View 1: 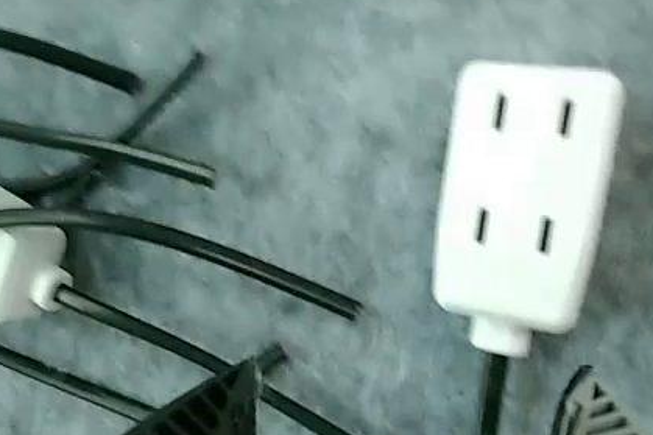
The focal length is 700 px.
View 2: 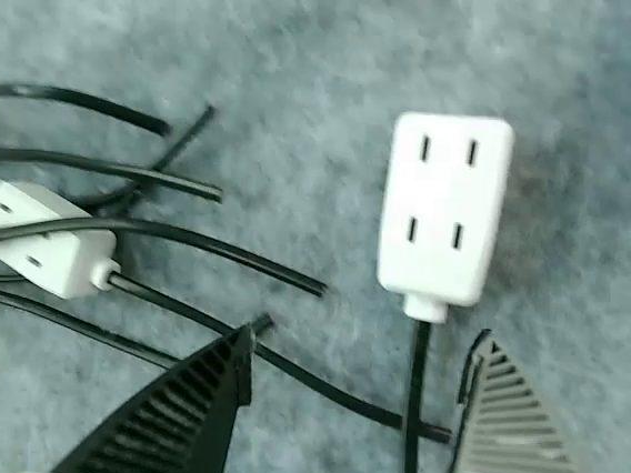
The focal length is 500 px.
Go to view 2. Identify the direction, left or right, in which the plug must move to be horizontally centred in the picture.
left

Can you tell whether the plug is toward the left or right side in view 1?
right

